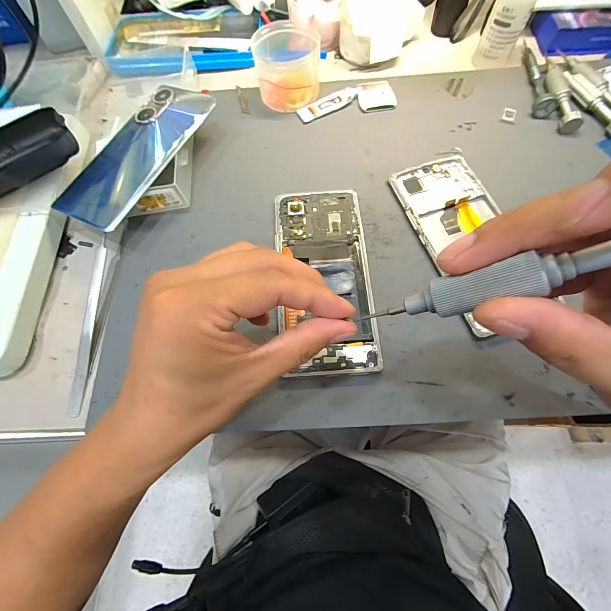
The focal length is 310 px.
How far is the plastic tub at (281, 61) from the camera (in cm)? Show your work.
Opposite edges: (285, 20), (285, 113)
Physical size ≈ 9.4 cm
Apparent size = 113 - 20 = 93 px
Depth = focal length × physical size / apparent size = 310 × 9.4 / 93 = 31.3 cm
